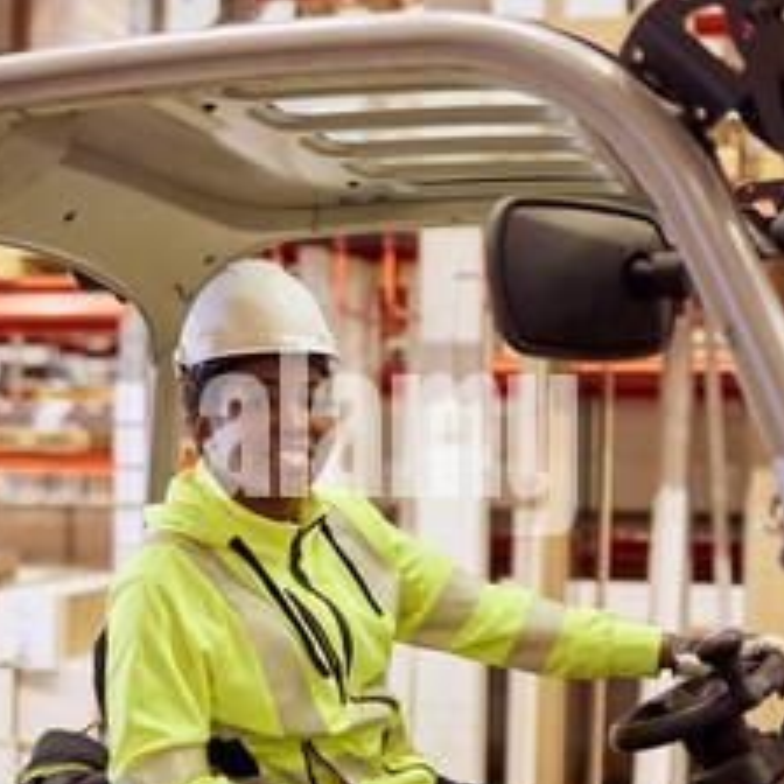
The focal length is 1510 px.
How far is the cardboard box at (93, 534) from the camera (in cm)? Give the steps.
Opposite edges: (91, 506), (91, 567)
Actual size ≈ 36.9 cm
Size in the image = 567 − 506 = 61 px
Depth = focal length × actual size ÷ size in the image = 1510 × 36.9 ÷ 61 = 913.4 cm
